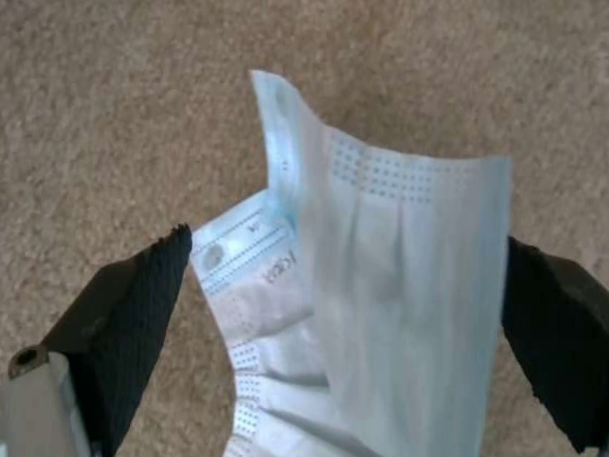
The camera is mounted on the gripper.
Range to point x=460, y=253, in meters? 0.121 m from the camera.
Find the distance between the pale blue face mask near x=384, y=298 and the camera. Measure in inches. It's about 4.9 in away.
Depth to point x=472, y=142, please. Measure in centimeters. About 13.4 cm from the camera.
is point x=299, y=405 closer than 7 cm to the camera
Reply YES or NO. NO.
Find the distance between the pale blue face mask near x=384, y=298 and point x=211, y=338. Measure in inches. About 2.6 in, straight-line.
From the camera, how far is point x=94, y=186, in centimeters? 14.3 cm, roughly.
